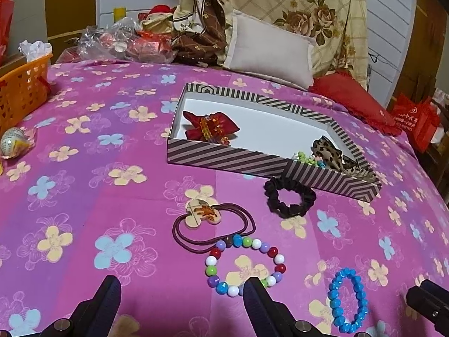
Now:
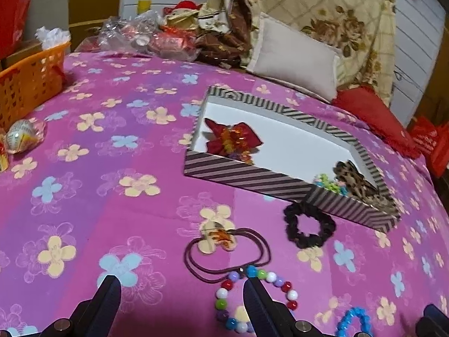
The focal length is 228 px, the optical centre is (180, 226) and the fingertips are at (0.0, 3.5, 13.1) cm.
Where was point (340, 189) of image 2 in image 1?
[317, 163]
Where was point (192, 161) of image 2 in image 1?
[174, 149]
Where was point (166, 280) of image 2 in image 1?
[158, 254]
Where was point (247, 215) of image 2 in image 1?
[229, 192]
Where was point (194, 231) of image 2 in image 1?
[180, 210]
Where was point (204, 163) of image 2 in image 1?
[185, 149]
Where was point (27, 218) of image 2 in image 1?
[25, 214]
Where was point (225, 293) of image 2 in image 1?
[214, 260]
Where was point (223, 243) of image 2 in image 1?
[207, 217]
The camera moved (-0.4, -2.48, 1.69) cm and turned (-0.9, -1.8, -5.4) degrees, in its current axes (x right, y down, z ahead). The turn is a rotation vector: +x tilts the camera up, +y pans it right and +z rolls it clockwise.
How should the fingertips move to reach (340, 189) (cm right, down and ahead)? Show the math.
Same point in image 1: (317, 163)
Lens distortion: too large to triangulate
Depth by eye ≈ 25.2 cm
Right of the camera ≈ 21.7 cm
Down from the camera ≈ -5.0 cm
Offset = (right, down, depth) − fingertips = (21.7, -5.0, 25.2) − (0.0, 3.5, 13.1) = (21.7, -8.5, 12.1) cm
Between the fingers? no
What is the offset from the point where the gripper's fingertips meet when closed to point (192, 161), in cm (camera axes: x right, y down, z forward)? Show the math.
Same point in image 1: (174, 149)
Lens distortion: too large to triangulate
Depth by eye ≈ 23.8 cm
Right of the camera = (x − centre x) × depth / focal length = (192 − 180) × 23.8 / 228 = 1.3 cm
Down from the camera = (y − centre y) × depth / focal length = (161 − 226) × 23.8 / 228 = -6.8 cm
Offset = (right, down, depth) − fingertips = (1.3, -6.8, 23.8) − (0.0, 3.5, 13.1) = (1.3, -10.3, 10.7) cm
Between the fingers? no
